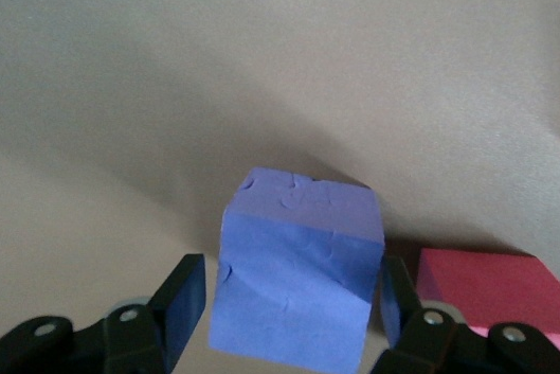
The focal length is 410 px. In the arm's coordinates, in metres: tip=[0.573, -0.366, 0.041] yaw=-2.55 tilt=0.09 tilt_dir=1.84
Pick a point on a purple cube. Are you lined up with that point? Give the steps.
Purple cube: pixel (294, 268)
Spot straight below the gripper: (293, 285)
Offset right in the picture: about 0.002 m
Offset up in the picture: about 0.013 m
Picture right, in the arm's axes = (cos(yaw), sin(yaw)) = (cos(-2.55), sin(-2.55)) = (-0.830, -0.558)
Picture up, in the arm's axes = (-sin(yaw), cos(yaw)) = (0.558, -0.830)
Move = offset right * picture right + offset up * picture up = 0.002 * (-0.830, -0.558) + 0.013 * (0.558, -0.830) = (0.006, -0.012) m
Goal = tip + move = (0.573, -0.366) + (0.006, -0.012) = (0.579, -0.378) m
Length of the move = sqrt(0.006^2 + (-0.012)^2) = 0.013 m
Lined up (within 0.02 m)? 0.013 < 0.02, so yes
